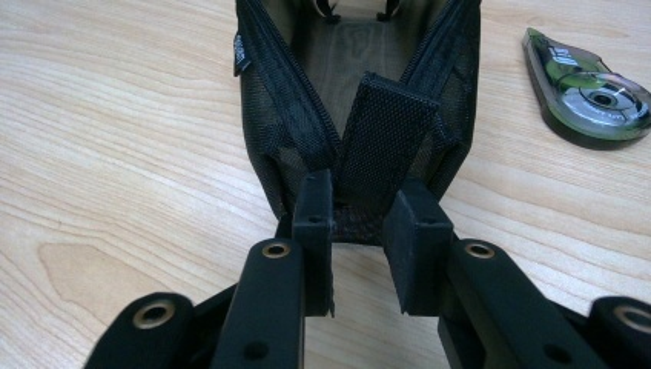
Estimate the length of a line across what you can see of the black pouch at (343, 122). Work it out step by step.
Physical size ≈ 6.5 cm
Edge pixels: (243, 122), (473, 122)
Apparent size = 473 − 243 = 230 px
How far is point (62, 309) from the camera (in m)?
0.135
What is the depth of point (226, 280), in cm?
13.9
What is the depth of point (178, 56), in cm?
24.1
